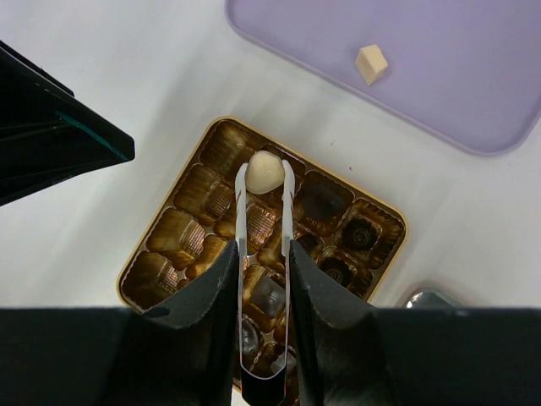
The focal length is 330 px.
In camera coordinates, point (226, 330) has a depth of 9.3 cm.
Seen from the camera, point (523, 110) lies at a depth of 28.3 cm.
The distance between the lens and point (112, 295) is 33.4 cm.
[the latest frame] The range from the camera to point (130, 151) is 16.9 cm.
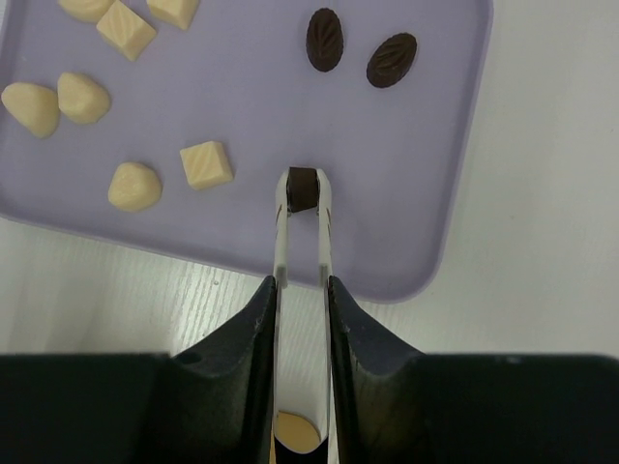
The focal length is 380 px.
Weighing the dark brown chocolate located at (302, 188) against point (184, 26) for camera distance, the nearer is the dark brown chocolate located at (302, 188).
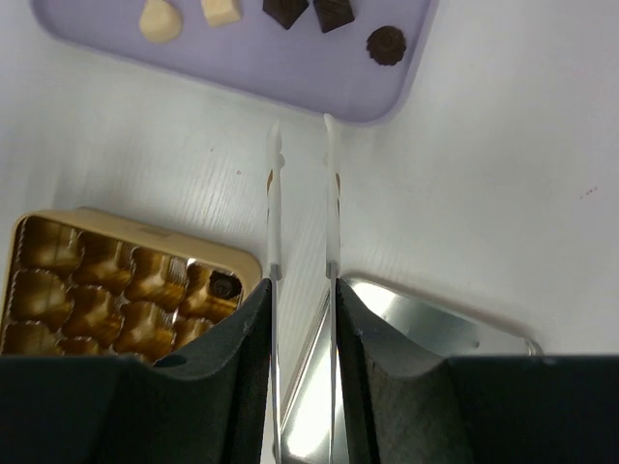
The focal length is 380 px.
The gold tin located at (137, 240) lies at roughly 27.5 cm from the camera.
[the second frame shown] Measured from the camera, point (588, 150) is 24.5 cm away.
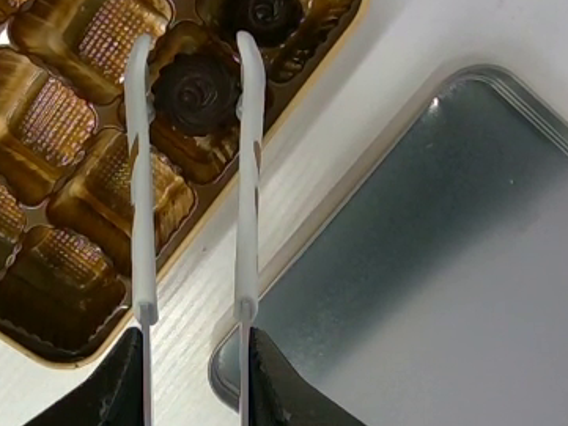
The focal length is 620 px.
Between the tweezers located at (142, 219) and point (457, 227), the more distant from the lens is point (457, 227).
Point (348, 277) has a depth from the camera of 28.4 cm.
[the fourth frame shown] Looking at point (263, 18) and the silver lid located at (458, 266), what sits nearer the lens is point (263, 18).
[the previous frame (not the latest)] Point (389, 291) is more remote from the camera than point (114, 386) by 28.3 cm.
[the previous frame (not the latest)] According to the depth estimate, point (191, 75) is 30.5 cm from the camera.
